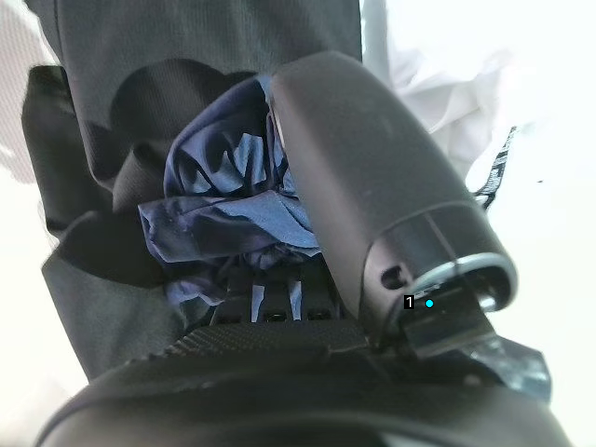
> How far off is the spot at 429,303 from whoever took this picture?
Approximately 5.8 centimetres
